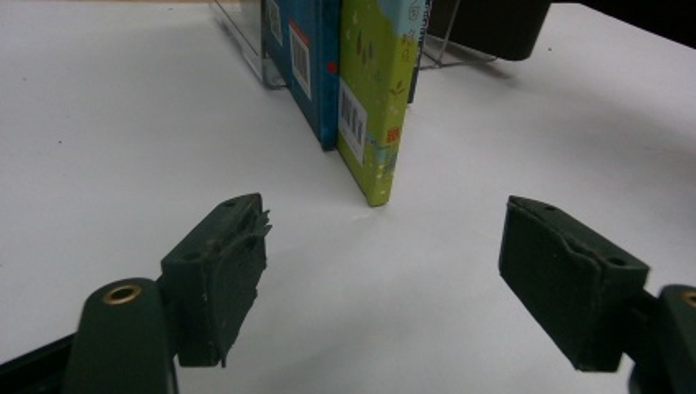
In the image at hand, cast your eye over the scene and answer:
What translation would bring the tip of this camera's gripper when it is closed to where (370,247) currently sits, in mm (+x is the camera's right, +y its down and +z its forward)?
(0, 15, 51)

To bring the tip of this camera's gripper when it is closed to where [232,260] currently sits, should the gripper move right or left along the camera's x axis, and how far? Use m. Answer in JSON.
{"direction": "left", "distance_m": 0.034}

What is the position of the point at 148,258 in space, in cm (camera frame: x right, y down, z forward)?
(-8.1, 2.5, 14.4)

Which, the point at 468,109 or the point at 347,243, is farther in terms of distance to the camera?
the point at 468,109

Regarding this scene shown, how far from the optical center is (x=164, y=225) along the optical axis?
0.16m

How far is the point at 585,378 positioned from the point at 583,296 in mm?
92

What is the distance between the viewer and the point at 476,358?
0.439 feet

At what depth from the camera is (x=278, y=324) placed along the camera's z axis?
132mm

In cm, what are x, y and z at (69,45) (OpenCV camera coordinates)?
(-20.4, -11.2, 25.9)

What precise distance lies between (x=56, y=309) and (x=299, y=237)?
0.301ft

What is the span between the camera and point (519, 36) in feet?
0.93

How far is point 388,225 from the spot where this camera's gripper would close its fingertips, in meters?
0.06

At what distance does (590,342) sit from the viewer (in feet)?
0.22

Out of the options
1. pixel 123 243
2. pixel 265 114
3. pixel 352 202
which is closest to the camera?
pixel 123 243

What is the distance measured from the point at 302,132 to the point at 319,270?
101 mm

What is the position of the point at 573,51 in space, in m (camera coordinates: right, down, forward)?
(0.260, -0.169, 0.409)

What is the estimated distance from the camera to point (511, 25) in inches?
11.19

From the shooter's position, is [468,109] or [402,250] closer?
[402,250]

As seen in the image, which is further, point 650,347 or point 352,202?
point 352,202

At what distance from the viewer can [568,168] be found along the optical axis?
236 mm

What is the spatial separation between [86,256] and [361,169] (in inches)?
4.89

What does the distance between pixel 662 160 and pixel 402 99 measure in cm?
24.4

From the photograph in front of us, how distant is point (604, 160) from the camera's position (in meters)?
0.25

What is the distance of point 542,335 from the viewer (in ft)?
0.47

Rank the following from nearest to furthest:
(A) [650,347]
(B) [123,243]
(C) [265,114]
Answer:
(A) [650,347], (B) [123,243], (C) [265,114]

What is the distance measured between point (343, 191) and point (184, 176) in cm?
8.1

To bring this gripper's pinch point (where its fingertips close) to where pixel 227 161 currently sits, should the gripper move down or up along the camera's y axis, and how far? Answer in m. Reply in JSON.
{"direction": "up", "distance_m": 0.027}
